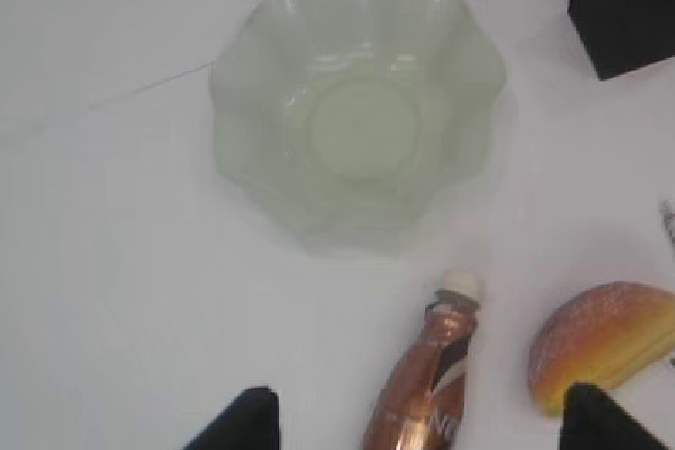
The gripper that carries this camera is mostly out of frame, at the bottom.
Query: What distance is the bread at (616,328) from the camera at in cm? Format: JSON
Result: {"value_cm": 43.7}
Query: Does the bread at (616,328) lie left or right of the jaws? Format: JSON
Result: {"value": "right"}
